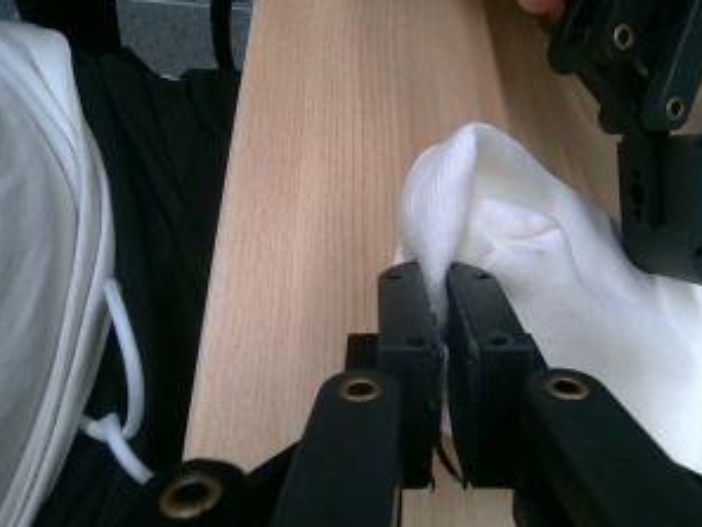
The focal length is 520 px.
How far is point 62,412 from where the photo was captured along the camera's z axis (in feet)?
0.586

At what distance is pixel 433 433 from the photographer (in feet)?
0.255

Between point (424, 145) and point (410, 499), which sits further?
point (424, 145)

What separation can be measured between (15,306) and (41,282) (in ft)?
0.034

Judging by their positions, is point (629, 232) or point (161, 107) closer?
point (629, 232)

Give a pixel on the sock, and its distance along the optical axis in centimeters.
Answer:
(554, 306), 10.5 centimeters

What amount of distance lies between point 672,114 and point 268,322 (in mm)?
116

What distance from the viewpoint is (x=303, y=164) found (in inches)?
6.47

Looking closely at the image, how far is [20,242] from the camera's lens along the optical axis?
0.566 ft

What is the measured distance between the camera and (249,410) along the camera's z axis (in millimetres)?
126

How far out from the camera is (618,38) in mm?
124

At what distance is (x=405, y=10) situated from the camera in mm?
205

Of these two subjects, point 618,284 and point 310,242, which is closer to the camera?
point 618,284

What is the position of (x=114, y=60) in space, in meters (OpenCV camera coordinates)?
(-0.114, -0.099, 0.260)

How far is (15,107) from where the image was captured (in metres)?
0.197

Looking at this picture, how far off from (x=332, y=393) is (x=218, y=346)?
0.073 m

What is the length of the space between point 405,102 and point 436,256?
3.71 inches

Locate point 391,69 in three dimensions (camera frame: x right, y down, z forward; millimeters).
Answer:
(15, -71, 187)
